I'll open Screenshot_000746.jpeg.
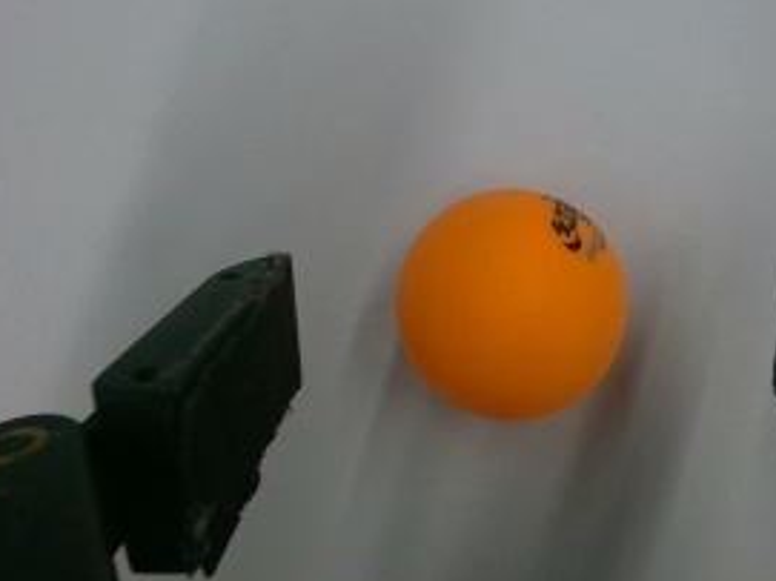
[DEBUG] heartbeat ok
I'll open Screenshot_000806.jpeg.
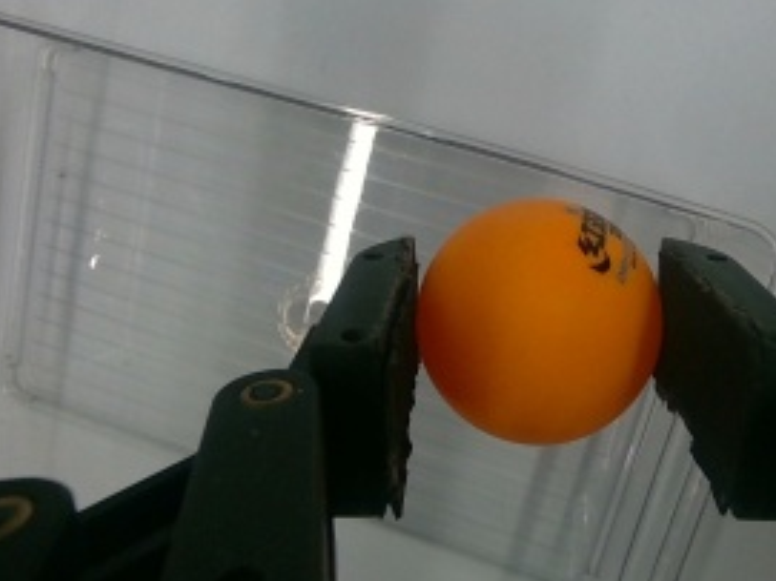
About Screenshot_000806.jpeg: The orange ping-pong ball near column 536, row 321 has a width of 3.4 centimetres.
